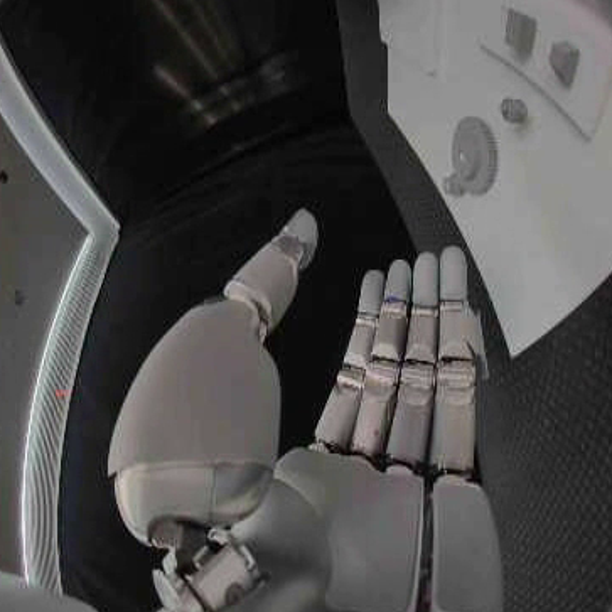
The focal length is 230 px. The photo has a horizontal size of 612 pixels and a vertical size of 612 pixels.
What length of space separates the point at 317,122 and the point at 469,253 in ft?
4.456

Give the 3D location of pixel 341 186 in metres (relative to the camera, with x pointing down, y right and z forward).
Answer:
(-0.511, 0.189, 1.147)

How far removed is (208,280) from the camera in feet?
3.630

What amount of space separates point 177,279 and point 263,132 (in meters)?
0.880

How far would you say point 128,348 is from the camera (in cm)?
108.7

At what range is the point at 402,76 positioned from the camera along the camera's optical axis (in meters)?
0.256

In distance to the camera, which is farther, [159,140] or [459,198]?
[159,140]

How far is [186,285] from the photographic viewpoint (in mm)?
1131

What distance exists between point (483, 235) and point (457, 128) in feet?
0.294

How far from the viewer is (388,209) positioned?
1039mm

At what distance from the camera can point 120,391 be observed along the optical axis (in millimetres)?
1001

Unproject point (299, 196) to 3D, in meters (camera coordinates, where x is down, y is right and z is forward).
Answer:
(-0.474, -0.035, 1.180)

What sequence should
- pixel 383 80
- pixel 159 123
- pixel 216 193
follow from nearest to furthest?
pixel 383 80, pixel 159 123, pixel 216 193

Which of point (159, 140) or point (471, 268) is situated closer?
point (471, 268)

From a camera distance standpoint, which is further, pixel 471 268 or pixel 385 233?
pixel 385 233

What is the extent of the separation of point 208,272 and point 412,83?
1109mm

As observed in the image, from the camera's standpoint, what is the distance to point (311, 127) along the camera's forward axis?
1.284 meters

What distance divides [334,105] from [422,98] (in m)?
1.205

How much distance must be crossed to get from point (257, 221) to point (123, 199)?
1.128 m

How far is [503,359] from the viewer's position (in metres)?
0.194

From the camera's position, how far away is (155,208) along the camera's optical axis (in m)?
1.461

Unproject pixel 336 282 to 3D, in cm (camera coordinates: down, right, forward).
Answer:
(-8.2, 12.9, 96.6)

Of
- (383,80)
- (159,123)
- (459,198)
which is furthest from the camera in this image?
(159,123)
